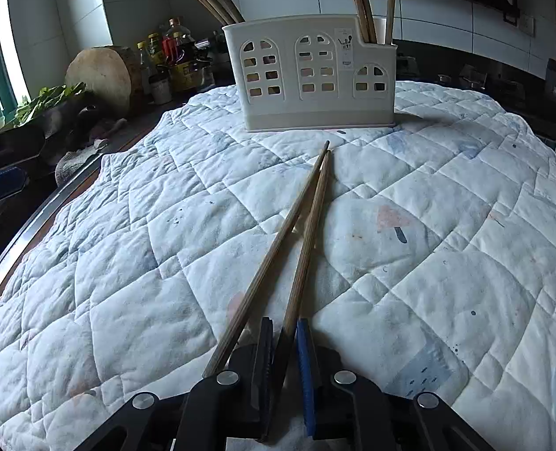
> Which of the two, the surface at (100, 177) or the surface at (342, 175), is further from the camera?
surface at (100, 177)
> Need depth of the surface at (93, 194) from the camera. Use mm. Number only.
290
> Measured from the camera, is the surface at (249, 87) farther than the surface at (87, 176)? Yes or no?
no
